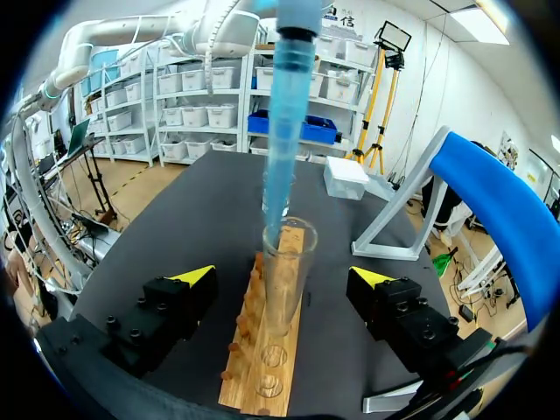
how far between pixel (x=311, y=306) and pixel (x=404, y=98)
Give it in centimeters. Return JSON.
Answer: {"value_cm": 250.6}
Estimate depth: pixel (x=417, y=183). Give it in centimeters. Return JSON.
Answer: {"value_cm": 22.3}
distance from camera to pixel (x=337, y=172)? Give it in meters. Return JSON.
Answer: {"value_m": 0.457}
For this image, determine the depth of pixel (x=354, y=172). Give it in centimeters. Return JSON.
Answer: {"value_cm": 47.2}
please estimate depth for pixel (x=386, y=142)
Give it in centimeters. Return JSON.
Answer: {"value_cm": 203.7}
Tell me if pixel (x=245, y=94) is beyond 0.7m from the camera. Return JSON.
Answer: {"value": true}
